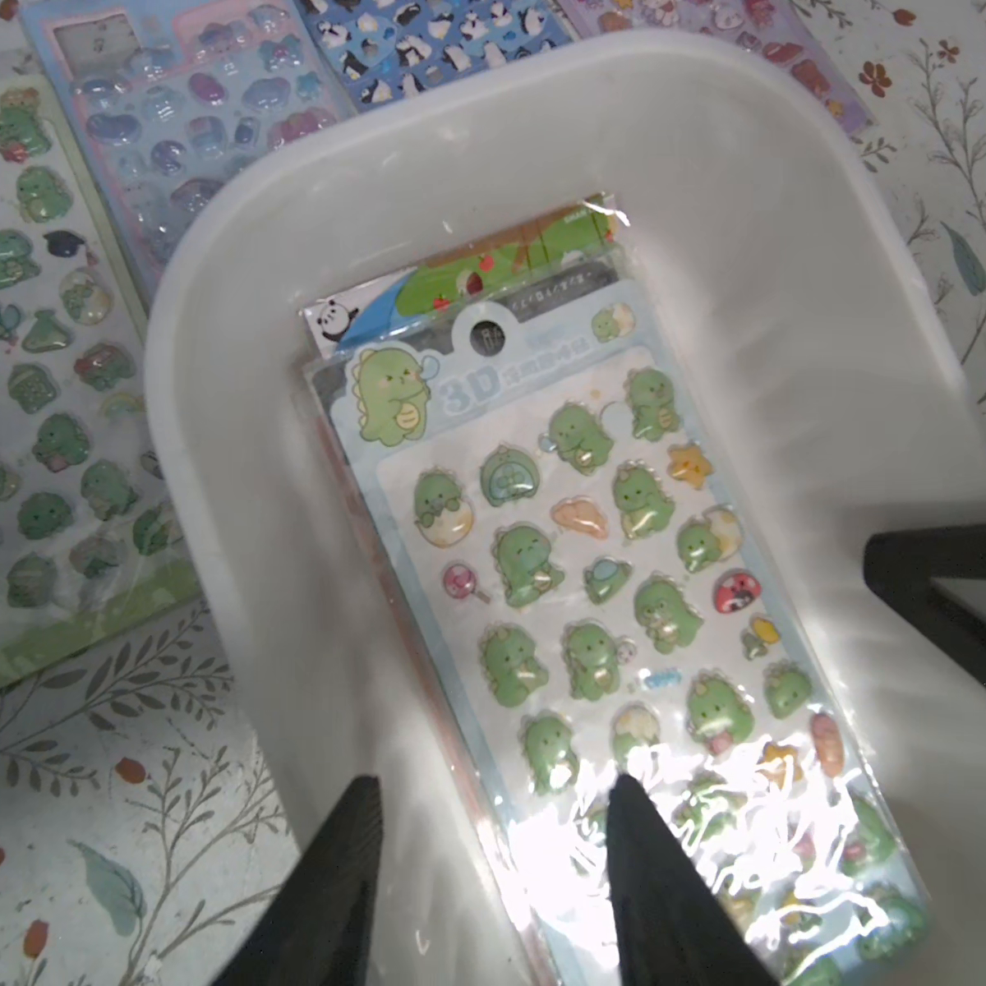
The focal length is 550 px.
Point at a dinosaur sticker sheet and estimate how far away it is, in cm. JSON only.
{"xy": [564, 528], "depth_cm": 15.2}
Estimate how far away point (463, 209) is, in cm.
14.2
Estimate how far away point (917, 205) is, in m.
0.25
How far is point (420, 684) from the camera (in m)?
0.15
